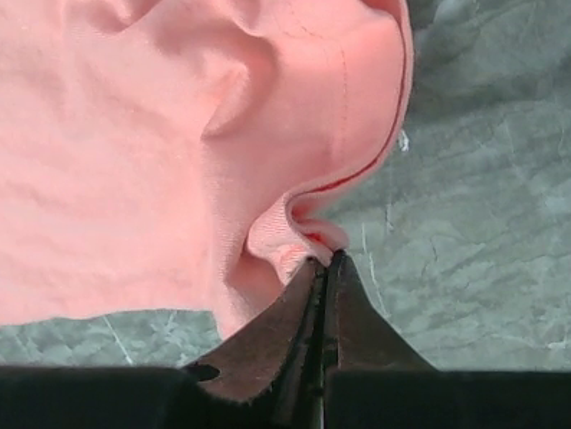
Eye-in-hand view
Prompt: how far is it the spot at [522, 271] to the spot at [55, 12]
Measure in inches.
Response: 6.9 in.

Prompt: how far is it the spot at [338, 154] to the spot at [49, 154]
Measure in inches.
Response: 4.7 in.

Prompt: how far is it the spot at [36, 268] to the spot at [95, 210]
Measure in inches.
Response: 2.6 in.

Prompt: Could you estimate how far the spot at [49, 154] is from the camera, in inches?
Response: 8.9 in.

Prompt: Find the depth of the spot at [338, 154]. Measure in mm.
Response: 171 mm.

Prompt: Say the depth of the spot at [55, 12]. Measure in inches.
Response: 7.1 in.

